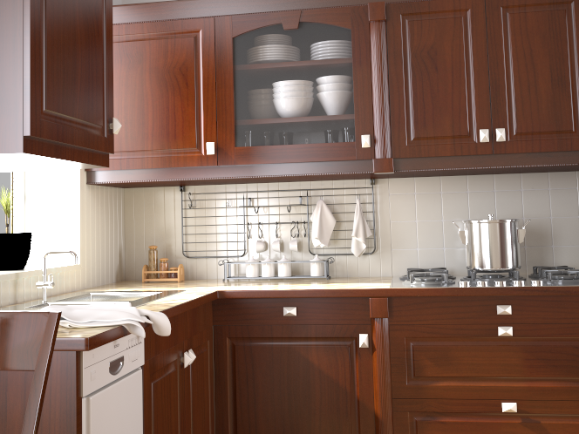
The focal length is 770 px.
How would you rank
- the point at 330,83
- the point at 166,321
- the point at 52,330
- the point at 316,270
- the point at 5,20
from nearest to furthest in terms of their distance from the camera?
the point at 52,330 → the point at 5,20 → the point at 166,321 → the point at 330,83 → the point at 316,270

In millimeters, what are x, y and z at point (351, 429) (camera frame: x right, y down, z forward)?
(233, 793, 2977)

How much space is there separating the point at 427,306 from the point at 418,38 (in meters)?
1.05

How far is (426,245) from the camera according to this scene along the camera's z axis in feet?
11.5

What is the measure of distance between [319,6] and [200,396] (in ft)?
5.29

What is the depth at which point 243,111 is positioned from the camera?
3170 millimetres

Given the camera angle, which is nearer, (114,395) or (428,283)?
(114,395)

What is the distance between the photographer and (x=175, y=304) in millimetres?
2519

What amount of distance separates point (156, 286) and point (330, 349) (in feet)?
2.68

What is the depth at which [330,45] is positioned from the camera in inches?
123

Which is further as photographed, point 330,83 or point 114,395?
point 330,83

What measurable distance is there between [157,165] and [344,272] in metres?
0.99

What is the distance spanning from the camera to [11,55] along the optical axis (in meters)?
1.88

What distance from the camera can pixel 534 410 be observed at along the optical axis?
9.42 feet

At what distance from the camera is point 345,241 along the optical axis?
3.56 meters

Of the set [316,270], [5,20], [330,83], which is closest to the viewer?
[5,20]

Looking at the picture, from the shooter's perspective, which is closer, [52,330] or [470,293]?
[52,330]

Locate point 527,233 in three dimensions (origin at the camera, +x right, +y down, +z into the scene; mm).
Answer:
(1044, 72, 3436)

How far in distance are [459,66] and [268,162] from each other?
85cm

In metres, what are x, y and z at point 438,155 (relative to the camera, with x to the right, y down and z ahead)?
(0.59, -0.24, 3.04)

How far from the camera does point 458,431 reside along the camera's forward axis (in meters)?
2.91

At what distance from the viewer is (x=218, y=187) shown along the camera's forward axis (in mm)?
3654

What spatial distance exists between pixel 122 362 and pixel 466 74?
176 cm
